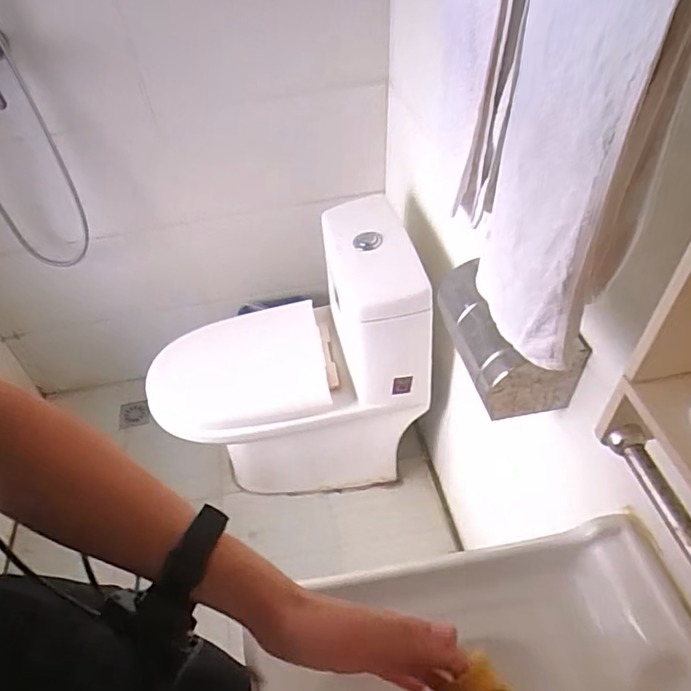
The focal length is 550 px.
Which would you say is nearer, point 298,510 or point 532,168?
point 532,168

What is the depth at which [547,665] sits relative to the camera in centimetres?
64.0

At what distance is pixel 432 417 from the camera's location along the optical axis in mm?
1478

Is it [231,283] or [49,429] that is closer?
[49,429]

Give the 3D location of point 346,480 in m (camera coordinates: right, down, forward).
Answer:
(-0.001, 0.370, 1.500)

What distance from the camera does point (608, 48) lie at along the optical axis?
37.8cm

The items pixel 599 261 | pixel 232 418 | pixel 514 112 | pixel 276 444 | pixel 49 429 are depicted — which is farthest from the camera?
pixel 276 444

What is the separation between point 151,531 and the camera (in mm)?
373

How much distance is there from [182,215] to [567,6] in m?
1.272

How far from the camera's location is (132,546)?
0.370m

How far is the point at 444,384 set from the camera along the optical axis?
4.674 ft

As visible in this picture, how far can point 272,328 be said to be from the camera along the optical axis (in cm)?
139.5

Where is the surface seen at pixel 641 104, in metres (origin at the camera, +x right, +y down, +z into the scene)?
(0.190, -0.156, 0.374)

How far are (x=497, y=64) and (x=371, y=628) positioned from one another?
1.674 feet

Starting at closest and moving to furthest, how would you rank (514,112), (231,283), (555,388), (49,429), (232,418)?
(49,429)
(514,112)
(555,388)
(232,418)
(231,283)

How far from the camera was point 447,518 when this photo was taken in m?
1.550

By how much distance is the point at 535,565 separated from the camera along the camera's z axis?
67.6 cm

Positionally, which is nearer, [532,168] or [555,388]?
[532,168]

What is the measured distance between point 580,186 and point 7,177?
4.232 ft

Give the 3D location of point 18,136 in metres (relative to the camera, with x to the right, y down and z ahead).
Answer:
(-0.731, -0.467, 1.163)

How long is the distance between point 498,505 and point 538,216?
1.173 m

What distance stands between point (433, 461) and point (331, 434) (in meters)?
0.349

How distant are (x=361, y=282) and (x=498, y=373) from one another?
0.505m
